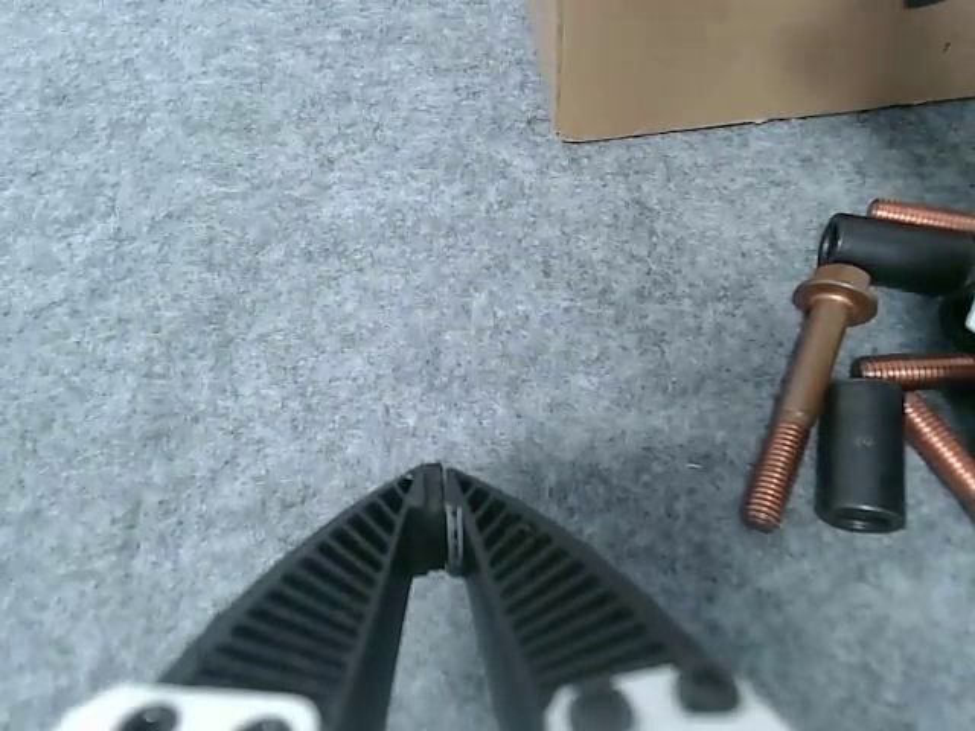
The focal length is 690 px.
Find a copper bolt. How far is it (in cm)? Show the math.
Pixel: (838, 300)
Edges: (743, 505), (851, 267)
Size in the image = sqrt((851 - 743)**2 + (505 - 267)**2) = 261 px
Actual size ~ 7.1 cm
Distance from the camera = focal length * actual size / size in the image = 690 * 7.1 / 261 = 18.8 cm
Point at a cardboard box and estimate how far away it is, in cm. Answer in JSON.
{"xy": [631, 67], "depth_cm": 20.4}
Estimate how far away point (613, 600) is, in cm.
9.1
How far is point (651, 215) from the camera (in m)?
0.215
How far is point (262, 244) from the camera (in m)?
0.219
